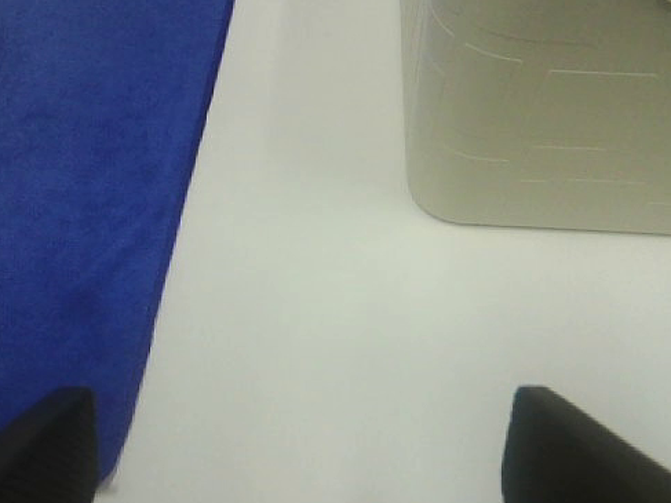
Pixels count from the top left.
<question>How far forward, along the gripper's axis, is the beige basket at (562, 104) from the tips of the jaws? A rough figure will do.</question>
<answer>approximately 0.21 m</answer>
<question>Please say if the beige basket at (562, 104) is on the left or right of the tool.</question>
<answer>right</answer>
